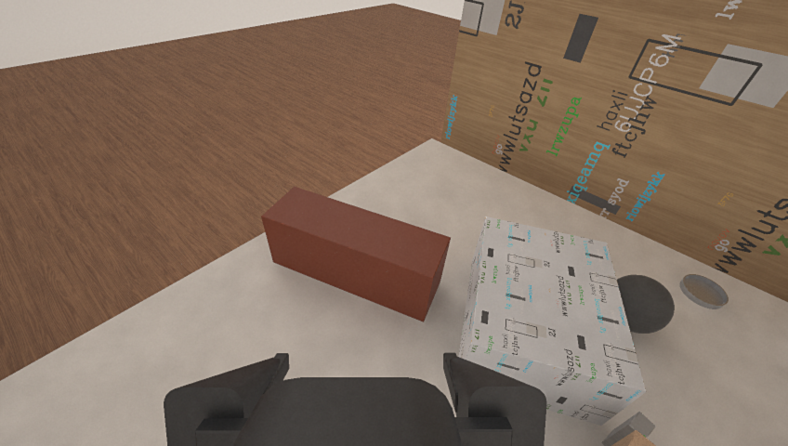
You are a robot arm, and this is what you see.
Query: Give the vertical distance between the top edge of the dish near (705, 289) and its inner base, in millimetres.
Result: 7
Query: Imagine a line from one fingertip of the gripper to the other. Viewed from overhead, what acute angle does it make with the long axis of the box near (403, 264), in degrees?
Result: 23
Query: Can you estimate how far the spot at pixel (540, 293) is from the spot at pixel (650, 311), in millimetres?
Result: 133
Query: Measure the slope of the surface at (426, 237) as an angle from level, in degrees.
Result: 0
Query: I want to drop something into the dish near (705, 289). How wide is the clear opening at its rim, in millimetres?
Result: 48
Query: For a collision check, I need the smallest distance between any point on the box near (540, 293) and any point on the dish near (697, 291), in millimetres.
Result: 139
